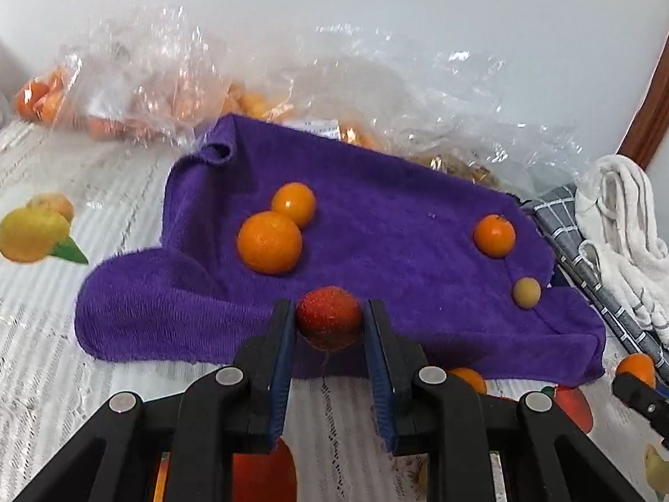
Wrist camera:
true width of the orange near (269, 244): 4 cm
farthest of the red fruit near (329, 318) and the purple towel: the purple towel
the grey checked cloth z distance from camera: 39 cm
